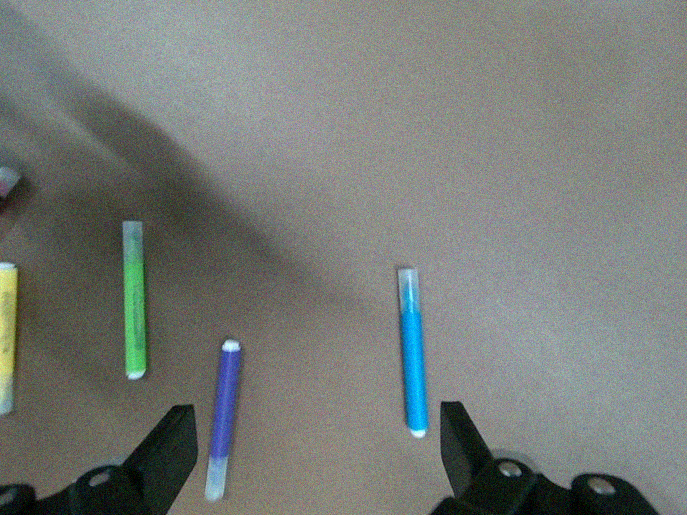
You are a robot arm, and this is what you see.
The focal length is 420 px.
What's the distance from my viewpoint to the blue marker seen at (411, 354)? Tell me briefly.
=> It's roughly 32.5 centimeters from the lens.
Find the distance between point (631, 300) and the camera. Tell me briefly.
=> Approximately 31.9 centimeters.
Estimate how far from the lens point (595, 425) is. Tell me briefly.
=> Around 32.3 centimeters.
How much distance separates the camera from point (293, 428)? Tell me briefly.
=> Roughly 34.5 centimeters from the viewpoint.
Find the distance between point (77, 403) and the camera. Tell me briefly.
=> Estimated at 36.1 centimeters.
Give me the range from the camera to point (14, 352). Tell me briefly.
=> That's 36.4 centimeters.
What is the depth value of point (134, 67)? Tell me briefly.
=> It's about 35.1 centimeters away.
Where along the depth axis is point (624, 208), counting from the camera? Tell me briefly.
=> Maybe 31.8 centimeters.
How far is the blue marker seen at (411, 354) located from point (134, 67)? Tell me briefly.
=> Around 33.4 centimeters, point to point.
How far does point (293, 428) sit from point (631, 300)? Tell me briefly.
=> Close to 28.8 centimeters.
